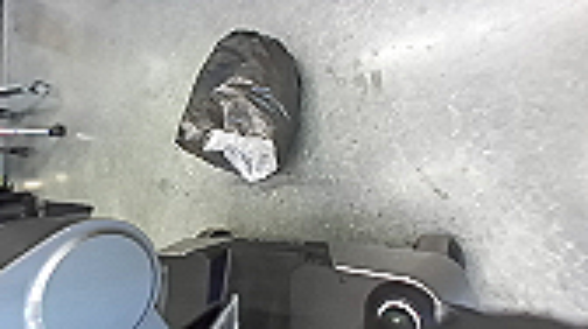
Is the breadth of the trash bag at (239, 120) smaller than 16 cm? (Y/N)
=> N.
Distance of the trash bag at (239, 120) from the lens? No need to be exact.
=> 27 in.
